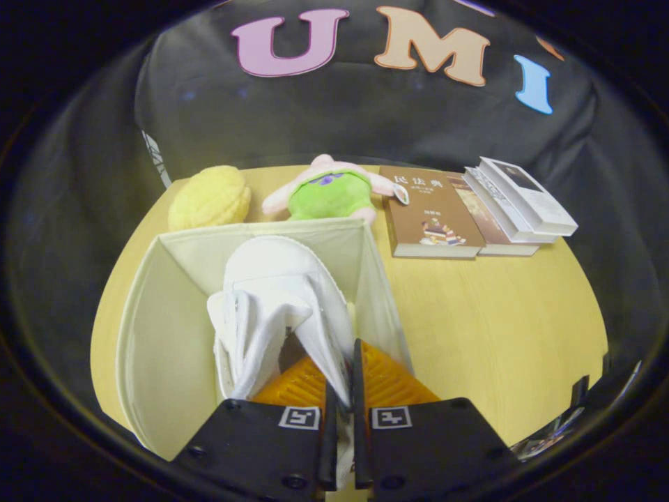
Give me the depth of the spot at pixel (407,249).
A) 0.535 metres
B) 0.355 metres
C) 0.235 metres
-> B)
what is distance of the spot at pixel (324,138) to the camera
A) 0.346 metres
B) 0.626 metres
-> B)
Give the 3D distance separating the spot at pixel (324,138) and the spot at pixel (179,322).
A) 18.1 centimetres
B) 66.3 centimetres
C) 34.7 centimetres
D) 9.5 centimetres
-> B)
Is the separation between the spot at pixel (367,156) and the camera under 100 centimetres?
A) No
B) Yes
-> B)
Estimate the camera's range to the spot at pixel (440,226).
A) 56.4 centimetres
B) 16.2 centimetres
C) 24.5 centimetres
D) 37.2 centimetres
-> D)
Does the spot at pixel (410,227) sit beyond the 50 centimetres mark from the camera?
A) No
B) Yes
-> A)
